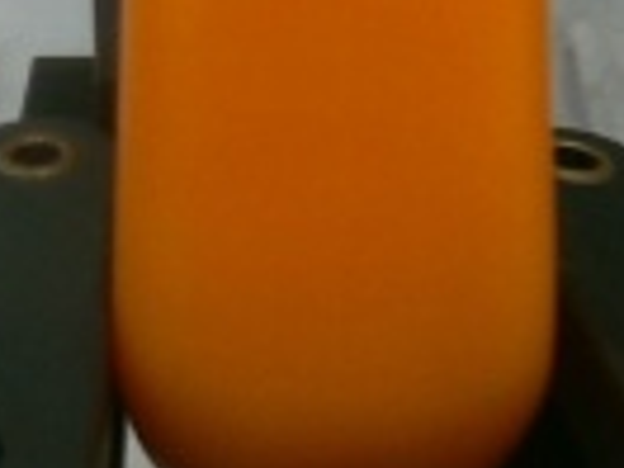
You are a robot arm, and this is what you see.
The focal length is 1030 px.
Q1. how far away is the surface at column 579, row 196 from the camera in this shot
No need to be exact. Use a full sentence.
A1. The estimated depth of the surface at column 579, row 196 from the camera is 8 cm.

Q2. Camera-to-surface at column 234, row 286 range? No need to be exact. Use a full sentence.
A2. The image puts the surface at column 234, row 286 at a depth of 6 cm.

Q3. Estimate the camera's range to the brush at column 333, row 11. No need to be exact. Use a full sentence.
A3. The brush at column 333, row 11 is at a depth of 6 cm.

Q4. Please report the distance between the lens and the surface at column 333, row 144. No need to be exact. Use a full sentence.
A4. The surface at column 333, row 144 sits 6 cm from the camera.

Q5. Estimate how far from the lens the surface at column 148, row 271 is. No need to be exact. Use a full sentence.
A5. The camera sees the surface at column 148, row 271 at a depth of 6 cm.

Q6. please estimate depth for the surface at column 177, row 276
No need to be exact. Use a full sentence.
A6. Relative to the camera, the surface at column 177, row 276 sits at a depth of 6 cm.

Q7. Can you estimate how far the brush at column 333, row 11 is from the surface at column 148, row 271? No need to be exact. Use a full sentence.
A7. Between the surface at column 148, row 271 and the brush at column 333, row 11, the distance is 2 cm.

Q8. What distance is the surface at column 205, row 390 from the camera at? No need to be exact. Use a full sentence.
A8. The camera sees the surface at column 205, row 390 at a depth of 6 cm.

